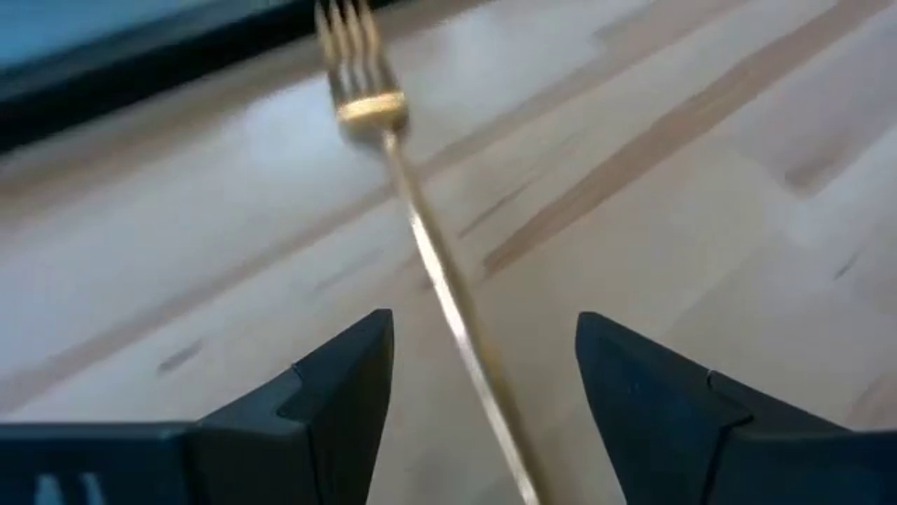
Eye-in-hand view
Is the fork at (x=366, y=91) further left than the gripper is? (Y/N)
Y
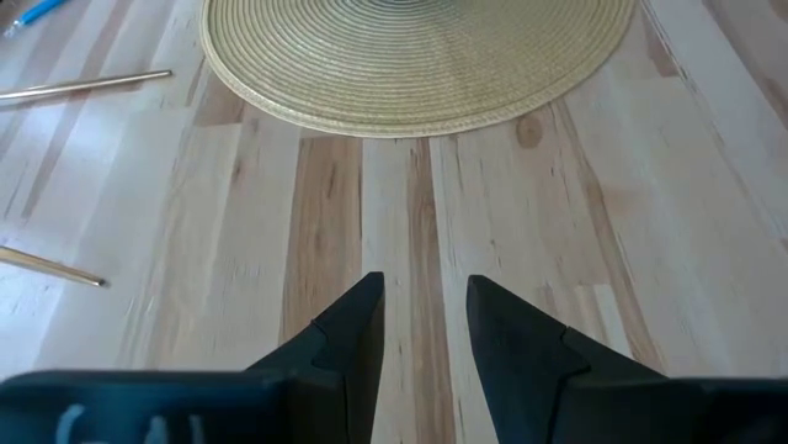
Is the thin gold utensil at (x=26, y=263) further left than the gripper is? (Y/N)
Y
